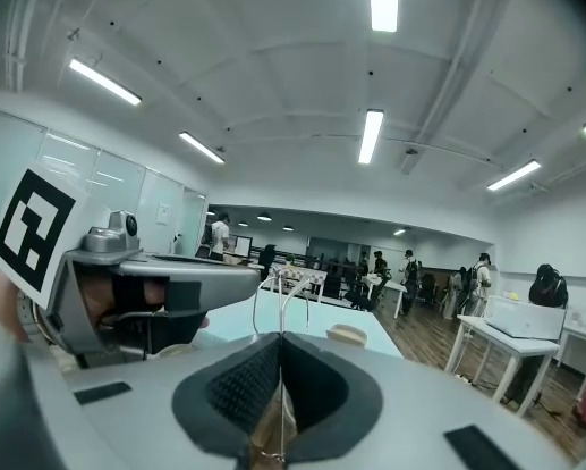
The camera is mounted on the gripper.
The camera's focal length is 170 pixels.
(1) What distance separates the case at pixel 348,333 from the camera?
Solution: Roughly 64 cm
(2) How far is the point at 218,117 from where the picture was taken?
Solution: Roughly 309 cm
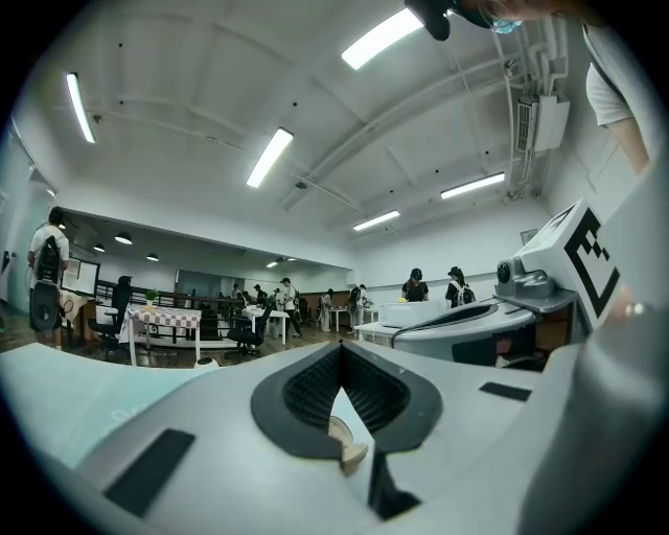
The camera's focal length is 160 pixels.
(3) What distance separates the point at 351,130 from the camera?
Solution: Roughly 198 cm
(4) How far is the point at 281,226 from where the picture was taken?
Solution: Roughly 373 cm
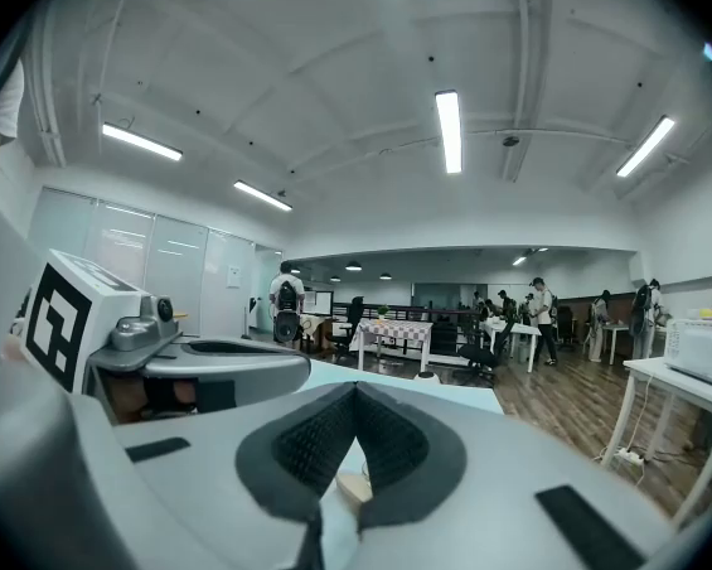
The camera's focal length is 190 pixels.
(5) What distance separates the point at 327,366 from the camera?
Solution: Roughly 84 cm
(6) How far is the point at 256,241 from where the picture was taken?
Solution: Roughly 407 cm
